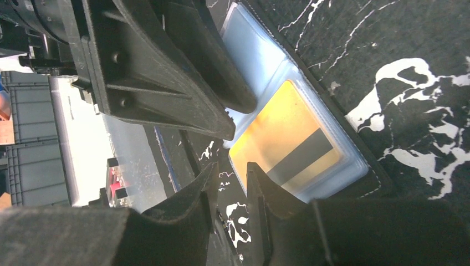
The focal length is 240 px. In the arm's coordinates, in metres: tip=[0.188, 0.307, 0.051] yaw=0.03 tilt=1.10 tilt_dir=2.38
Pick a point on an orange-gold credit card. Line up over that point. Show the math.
Orange-gold credit card: at (284, 142)
Going straight down, the gripper lands at: (266, 158)
Error right in the image ≈ 0.014 m
Error up in the image ≈ 0.014 m
Image right, in the arm's axes = (cos(yaw), sin(yaw)) = (cos(0.03), sin(0.03)) = (1.000, 0.030)
Image up, in the arm's axes = (-sin(yaw), cos(yaw)) = (-0.030, 1.000)
Move = error right × image right + error up × image up = 0.014 × (1.000, 0.030) + 0.014 × (-0.030, 1.000) = (0.014, 0.014) m
New position = tip + move = (0.188, 0.307) + (0.014, 0.014) = (0.202, 0.321) m
Length of the move = √(0.014² + 0.014²) = 0.01980 m
Lined up to begin with (within 0.02 m)? 0.01980 < 0.02, so yes
